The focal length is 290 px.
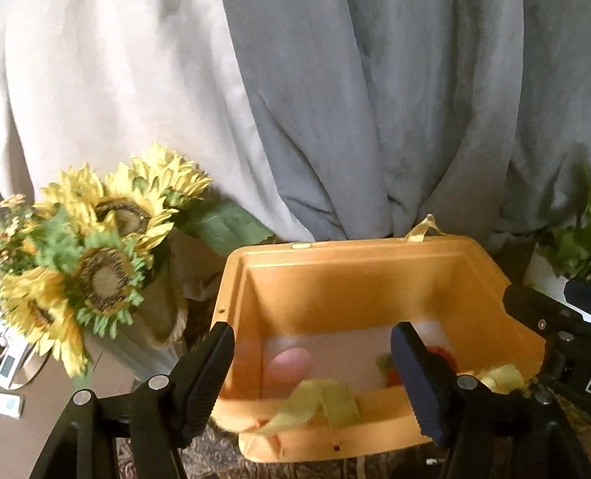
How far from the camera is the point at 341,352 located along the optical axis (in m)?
0.344

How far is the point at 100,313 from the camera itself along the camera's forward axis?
160 millimetres

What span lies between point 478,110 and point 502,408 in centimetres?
28.2

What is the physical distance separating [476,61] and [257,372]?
0.421 m

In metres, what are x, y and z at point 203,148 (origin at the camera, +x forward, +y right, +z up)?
(0.306, -0.106, 0.105)

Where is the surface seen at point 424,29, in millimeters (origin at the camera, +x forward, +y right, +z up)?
(228, 136, 235)

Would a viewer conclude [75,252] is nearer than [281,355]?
Yes

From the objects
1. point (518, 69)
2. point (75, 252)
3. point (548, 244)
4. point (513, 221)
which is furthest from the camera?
point (513, 221)

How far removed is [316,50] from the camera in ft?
0.765

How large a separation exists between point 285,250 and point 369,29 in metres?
0.257

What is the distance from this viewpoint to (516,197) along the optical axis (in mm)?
353

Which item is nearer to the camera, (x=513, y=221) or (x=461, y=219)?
(x=461, y=219)

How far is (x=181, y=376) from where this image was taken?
79mm

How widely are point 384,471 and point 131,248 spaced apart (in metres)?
0.310

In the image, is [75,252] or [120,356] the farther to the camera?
[120,356]

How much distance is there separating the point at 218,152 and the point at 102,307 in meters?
0.217

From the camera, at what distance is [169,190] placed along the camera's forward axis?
24.0cm

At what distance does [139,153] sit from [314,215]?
269 millimetres

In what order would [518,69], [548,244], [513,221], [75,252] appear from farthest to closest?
[513,221]
[548,244]
[518,69]
[75,252]

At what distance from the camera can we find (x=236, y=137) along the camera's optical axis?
343 mm

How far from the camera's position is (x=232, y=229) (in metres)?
0.317

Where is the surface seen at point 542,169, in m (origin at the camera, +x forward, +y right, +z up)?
(0.284, 0.347, 0.107)

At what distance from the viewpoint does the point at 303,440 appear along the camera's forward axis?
226 mm
